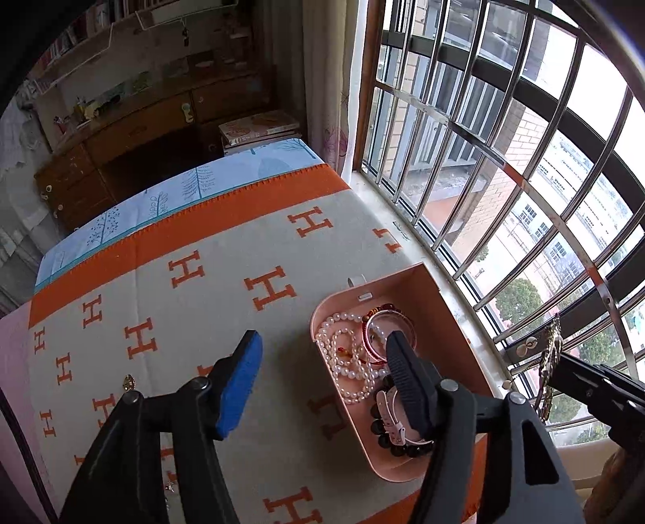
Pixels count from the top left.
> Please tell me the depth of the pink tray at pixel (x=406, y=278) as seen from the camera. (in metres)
Roughly 0.245 metres.
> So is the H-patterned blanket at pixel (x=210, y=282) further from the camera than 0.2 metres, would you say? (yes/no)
Yes.
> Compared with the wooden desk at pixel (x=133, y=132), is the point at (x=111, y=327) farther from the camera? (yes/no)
No.
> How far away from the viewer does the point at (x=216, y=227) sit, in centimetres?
Roughly 31.7 centimetres.
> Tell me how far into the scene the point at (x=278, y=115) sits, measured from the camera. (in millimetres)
Roughly 754 millimetres.
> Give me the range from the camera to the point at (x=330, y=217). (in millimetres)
Roughly 331 millimetres.
